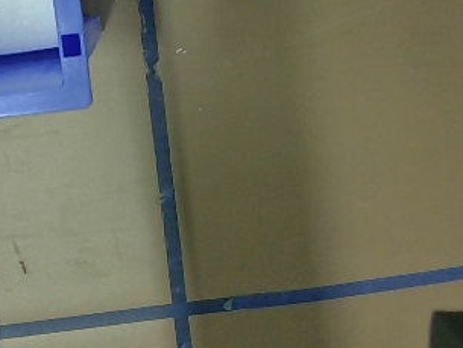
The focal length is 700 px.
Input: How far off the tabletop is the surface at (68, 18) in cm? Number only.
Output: 13.5
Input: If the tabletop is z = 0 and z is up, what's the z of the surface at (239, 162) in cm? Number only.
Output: 0.0
